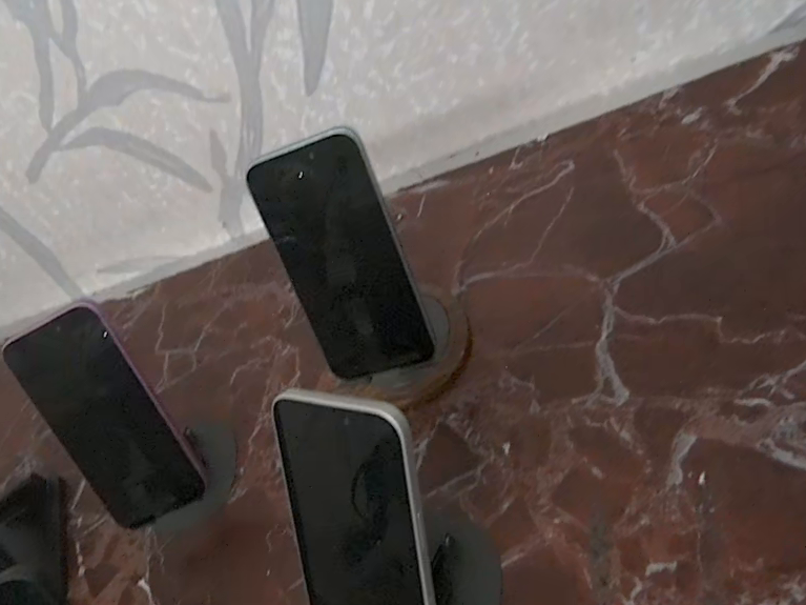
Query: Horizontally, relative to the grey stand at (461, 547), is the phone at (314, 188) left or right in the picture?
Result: left
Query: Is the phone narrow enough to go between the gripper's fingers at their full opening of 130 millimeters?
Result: yes
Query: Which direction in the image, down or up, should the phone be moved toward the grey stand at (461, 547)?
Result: down
